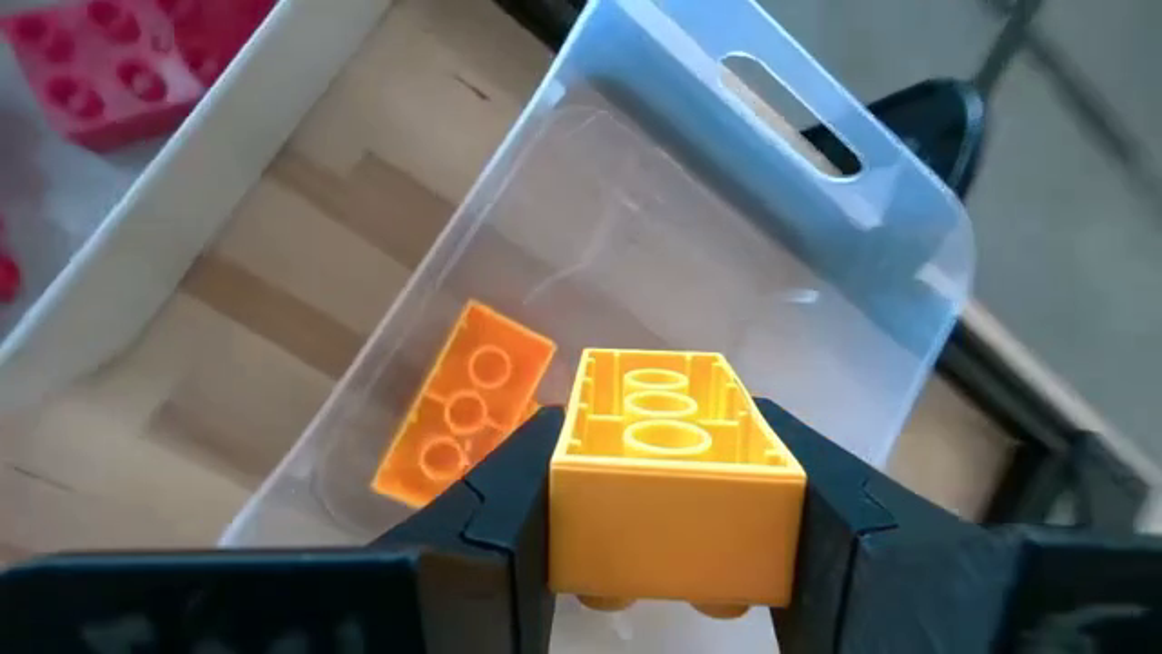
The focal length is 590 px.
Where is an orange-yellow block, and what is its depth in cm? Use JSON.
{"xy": [676, 475], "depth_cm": 7.2}
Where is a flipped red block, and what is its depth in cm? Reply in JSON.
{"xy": [118, 89], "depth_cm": 15.7}
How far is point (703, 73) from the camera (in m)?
0.183
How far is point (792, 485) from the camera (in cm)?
7.4
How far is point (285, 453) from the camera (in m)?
0.195
